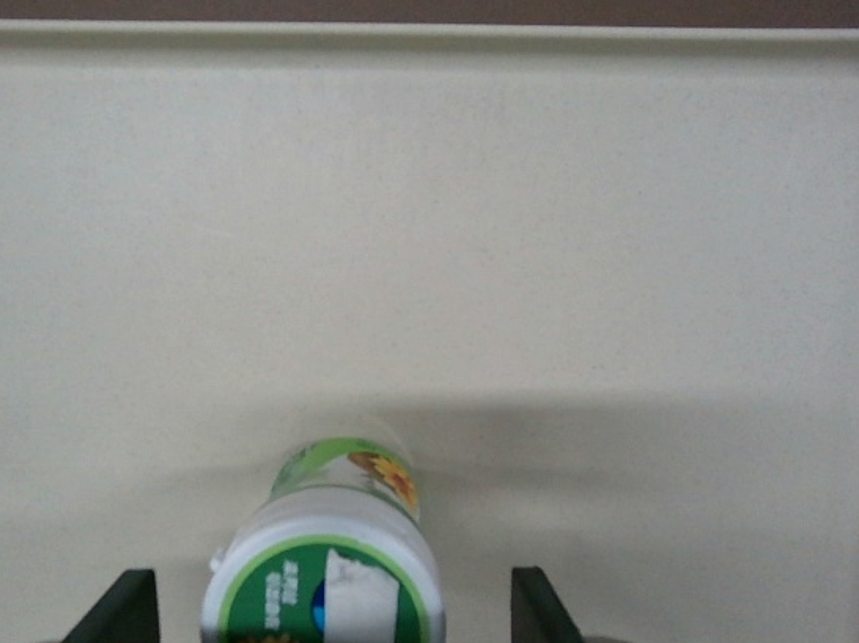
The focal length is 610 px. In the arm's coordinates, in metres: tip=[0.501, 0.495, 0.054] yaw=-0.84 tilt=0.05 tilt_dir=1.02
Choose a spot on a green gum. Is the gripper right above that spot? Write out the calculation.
Green gum: pixel (324, 617)
Spot straight below the gripper: (337, 573)
Gap right in the image ≈ -0.001 m
Gap up in the image ≈ 0.001 m
Image right, in the arm's axes = (cos(yaw), sin(yaw)) = (cos(-0.84), sin(-0.84)) = (0.667, -0.745)
Image up, in the arm's axes = (-sin(yaw), cos(yaw)) = (0.745, 0.667)
Move = gap right × image right + gap up × image up = -0.001 × (0.667, -0.745) + 0.001 × (0.745, 0.667) = (0.000, 0.001) m
Goal = tip + move = (0.501, 0.495) + (0.000, 0.001) = (0.501, 0.496) m
Length of the move = √(0.000² + 0.001²) = 0.001 m
Lined up (within 0.02 m)? 0.001 < 0.02, so yes
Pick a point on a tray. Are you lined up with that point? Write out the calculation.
Tray: pixel (368, 192)
Spot straight below the gripper: (337, 573)
Gap right in the image ≈ 0.009 m
Gap up in the image ≈ 0.107 m
Image right, in the arm's axes = (cos(yaw), sin(yaw)) = (cos(-0.84), sin(-0.84)) = (0.667, -0.745)
Image up, in the arm's axes = (-sin(yaw), cos(yaw)) = (0.745, 0.667)
Move = gap right × image right + gap up × image up = 0.009 × (0.667, -0.745) + 0.107 × (0.745, 0.667) = (0.086, 0.065) m
Goal = tip + move = (0.501, 0.495) + (0.086, 0.065) = (0.587, 0.560) m
Length of the move = √(0.086² + 0.065²) = 0.108 m
Lined up (within 0.02 m)? 0.108 ≥ 0.02, so no
